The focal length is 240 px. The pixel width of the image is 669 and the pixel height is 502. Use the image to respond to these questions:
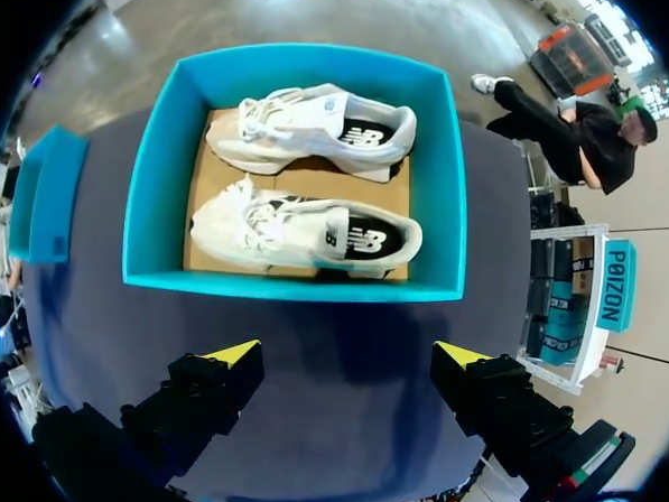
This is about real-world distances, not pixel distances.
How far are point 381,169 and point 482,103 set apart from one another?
1.741 metres

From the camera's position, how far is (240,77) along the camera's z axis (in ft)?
0.831

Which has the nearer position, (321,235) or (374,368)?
(321,235)

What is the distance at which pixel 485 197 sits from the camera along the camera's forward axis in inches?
14.95

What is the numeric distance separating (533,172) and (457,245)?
1.904 meters

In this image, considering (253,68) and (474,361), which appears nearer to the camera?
(474,361)

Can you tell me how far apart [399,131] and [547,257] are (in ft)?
4.217

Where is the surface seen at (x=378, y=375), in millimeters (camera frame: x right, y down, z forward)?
(70, 206, 345)

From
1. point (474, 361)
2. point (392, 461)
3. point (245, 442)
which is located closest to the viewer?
point (474, 361)

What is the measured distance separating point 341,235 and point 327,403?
0.948 feet

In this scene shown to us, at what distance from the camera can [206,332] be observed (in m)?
0.322

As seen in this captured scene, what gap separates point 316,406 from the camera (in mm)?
334

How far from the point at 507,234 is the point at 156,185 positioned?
59.6cm

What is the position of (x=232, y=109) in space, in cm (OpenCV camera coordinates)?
(-17.8, -24.4, 32.5)

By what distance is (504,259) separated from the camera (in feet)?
1.243

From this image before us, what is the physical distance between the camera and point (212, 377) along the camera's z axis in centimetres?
6.6

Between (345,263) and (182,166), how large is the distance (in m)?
0.282

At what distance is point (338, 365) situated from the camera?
340mm

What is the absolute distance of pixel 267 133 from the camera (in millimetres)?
240

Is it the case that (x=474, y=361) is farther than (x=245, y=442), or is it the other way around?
(x=245, y=442)

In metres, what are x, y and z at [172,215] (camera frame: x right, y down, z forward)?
(-0.233, -0.052, 0.277)

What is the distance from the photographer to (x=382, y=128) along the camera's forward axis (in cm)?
29.7

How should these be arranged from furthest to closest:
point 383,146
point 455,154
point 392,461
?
point 392,461, point 383,146, point 455,154
